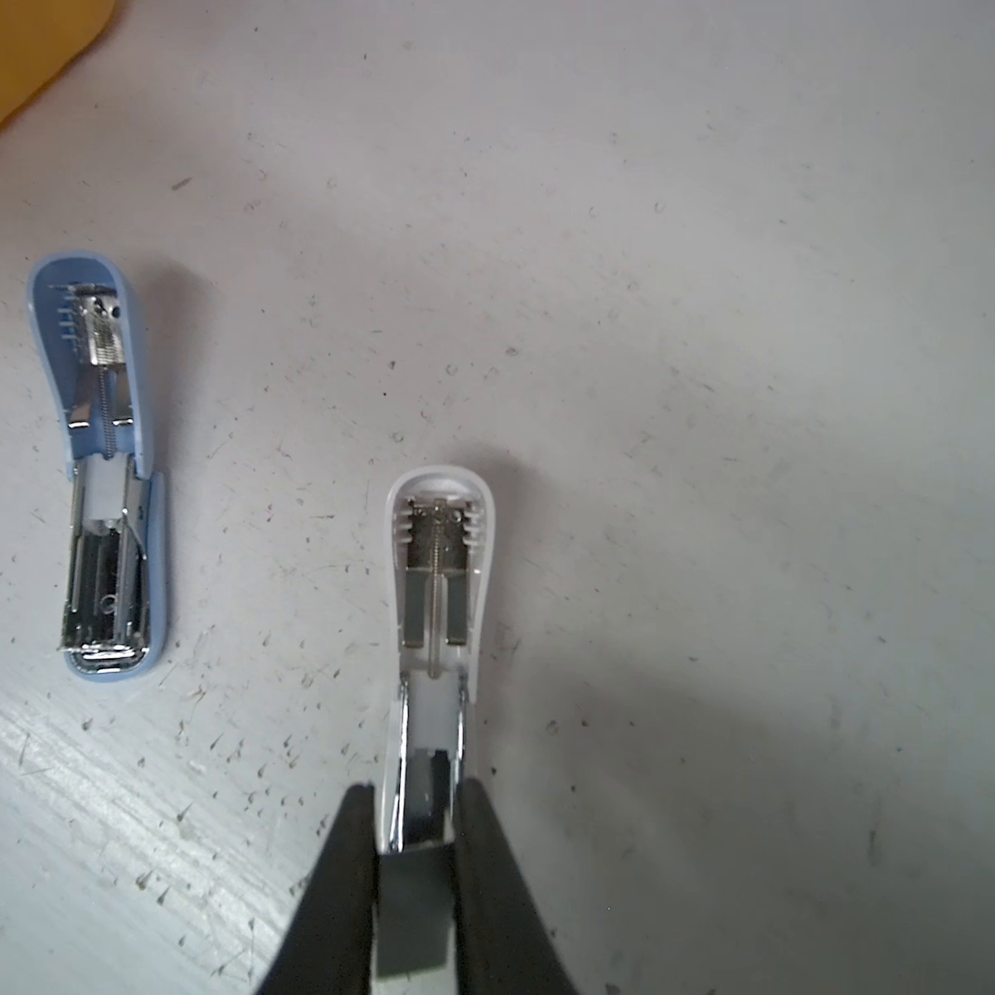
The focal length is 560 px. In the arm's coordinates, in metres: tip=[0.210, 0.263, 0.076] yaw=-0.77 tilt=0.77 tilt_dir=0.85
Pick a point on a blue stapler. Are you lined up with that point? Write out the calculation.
Blue stapler: pixel (88, 326)
Where the gripper would land if lowered vertically: (417, 758)
Gap right in the image ≈ -0.093 m
Gap up in the image ≈ 0.109 m
Image right, in the arm's axes = (cos(yaw), sin(yaw)) = (cos(-0.77), sin(-0.77)) = (0.718, -0.696)
Image up, in the arm's axes = (-sin(yaw), cos(yaw)) = (0.696, 0.718)
Move = gap right × image right + gap up × image up = -0.093 × (0.718, -0.696) + 0.109 × (0.696, 0.718) = (0.009, 0.143) m
New position = tip + move = (0.210, 0.263) + (0.009, 0.143) = (0.219, 0.406) m
Length of the move = √(0.009² + 0.143²) = 0.143 m
Lined up (within 0.02 m)? 0.143 ≥ 0.02, so no
